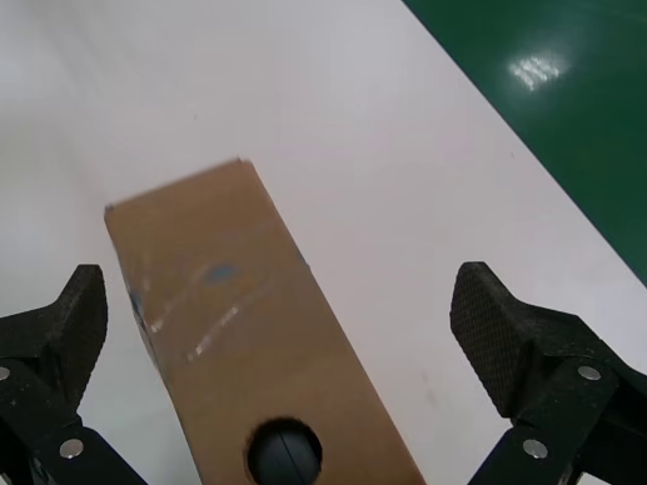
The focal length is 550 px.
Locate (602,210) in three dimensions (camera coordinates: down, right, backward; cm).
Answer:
(-7.5, 65.5, -139.7)

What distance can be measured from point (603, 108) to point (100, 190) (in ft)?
4.80

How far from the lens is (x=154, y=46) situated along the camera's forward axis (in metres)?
0.53

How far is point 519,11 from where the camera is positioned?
1.70 metres

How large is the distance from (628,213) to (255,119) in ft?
3.91

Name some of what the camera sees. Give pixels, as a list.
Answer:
- box (252, 324)

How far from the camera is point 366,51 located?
21.64 inches

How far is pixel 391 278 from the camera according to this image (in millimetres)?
442

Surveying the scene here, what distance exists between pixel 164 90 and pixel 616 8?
166.8 cm

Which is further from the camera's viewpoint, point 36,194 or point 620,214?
point 620,214

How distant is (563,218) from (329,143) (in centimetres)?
20.6

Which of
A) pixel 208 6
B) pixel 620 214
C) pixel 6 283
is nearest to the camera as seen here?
pixel 6 283

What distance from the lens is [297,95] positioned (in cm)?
51.6

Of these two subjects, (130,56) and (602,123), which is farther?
(602,123)

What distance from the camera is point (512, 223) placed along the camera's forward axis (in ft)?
1.57

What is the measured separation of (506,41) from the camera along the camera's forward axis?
163.7 centimetres

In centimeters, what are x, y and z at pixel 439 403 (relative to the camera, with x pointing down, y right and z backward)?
(11.5, 8.2, -40.3)

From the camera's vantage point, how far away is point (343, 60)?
1.775ft
